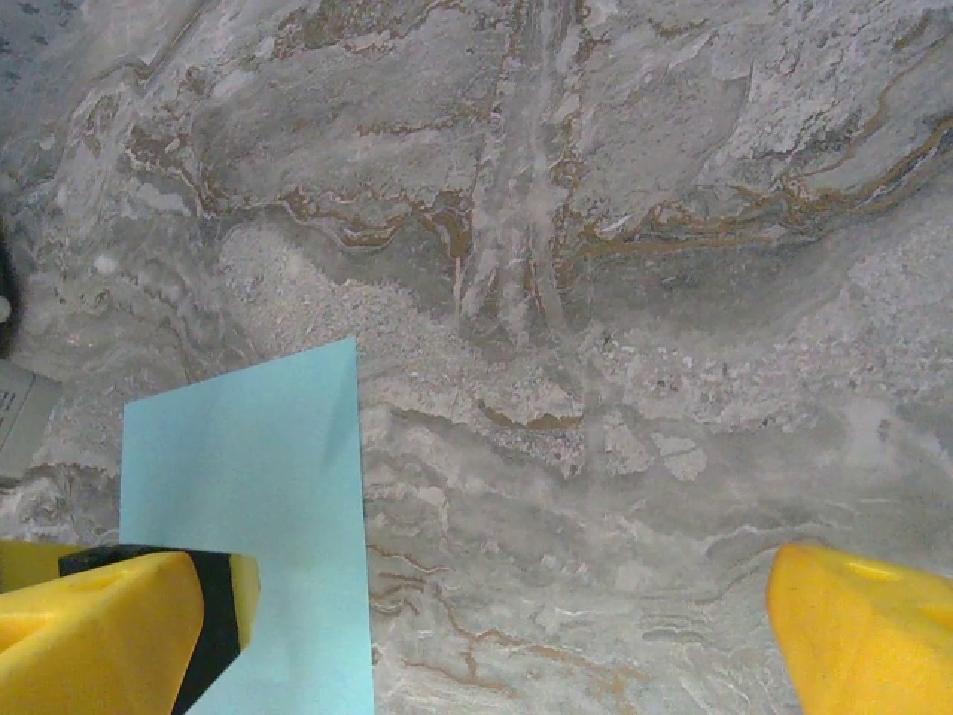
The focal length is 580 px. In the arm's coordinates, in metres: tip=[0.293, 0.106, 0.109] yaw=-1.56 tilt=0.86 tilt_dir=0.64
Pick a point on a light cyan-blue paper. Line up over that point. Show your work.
Light cyan-blue paper: pixel (243, 461)
Where the gripper would land: (666, 533)
Gap right in the image ≈ -0.200 m
Gap up in the image ≈ 0.028 m
Image right, in the arm's axes = (cos(yaw), sin(yaw)) = (cos(-1.56), sin(-1.56)) = (0.011, -1.000)
Image up, in the arm's axes = (-sin(yaw), cos(yaw)) = (1.000, 0.011)
Move = gap right × image right + gap up × image up = -0.200 × (0.011, -1.000) + 0.028 × (1.000, 0.011) = (0.026, 0.200) m
Goal = tip + move = (0.293, 0.106) + (0.026, 0.200) = (0.319, 0.306) m
Length of the move = √(0.026² + 0.200²) = 0.202 m
Lined up before the move (within 0.02 m)? 0.202 ≥ 0.02, so no
